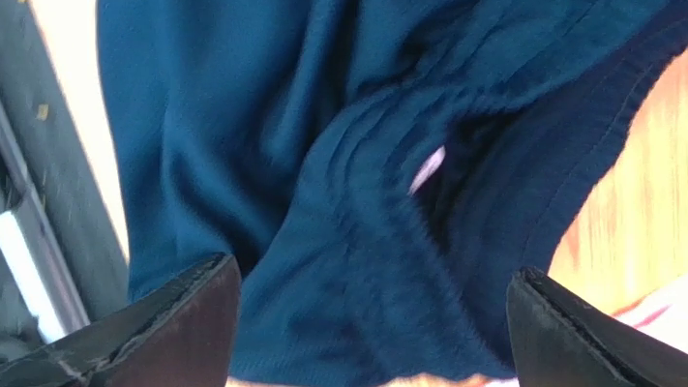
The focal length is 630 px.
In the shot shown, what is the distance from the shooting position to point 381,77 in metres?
0.19

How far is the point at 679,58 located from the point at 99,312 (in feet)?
0.86

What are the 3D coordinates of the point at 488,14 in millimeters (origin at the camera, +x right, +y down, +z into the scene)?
(42, -52, 182)

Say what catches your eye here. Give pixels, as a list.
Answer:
- gathered waistband [402, 196]

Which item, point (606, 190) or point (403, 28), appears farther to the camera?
point (606, 190)

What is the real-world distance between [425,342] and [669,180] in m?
0.12

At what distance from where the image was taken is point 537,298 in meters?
0.12

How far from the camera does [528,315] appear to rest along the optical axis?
124 millimetres

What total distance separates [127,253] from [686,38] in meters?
0.23

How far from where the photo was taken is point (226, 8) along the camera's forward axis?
0.19m

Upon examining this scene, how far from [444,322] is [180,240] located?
104 millimetres

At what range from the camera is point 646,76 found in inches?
8.51

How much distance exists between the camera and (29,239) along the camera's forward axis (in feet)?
0.88

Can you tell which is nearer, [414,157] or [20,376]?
[20,376]

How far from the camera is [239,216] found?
0.21m

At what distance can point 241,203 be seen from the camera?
209 mm

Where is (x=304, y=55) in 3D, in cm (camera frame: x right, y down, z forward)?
(-1.2, -4.1, 18.9)

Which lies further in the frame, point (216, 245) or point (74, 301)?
point (74, 301)
